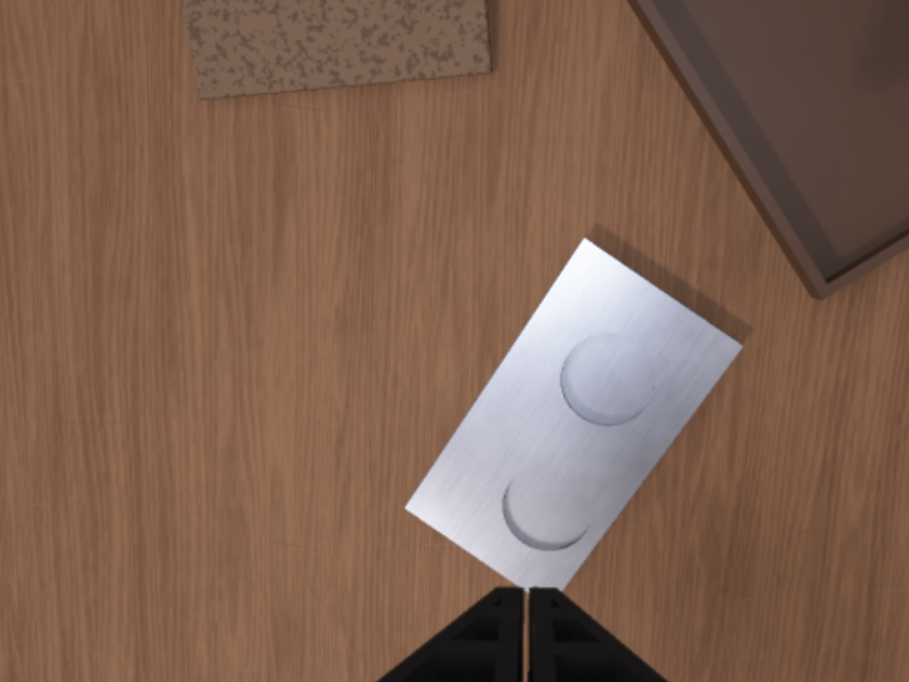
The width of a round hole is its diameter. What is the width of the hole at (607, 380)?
39 mm.
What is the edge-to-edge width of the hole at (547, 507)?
39 mm.
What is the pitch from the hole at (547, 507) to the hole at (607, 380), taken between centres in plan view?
62 mm.
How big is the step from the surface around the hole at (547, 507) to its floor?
4 mm.
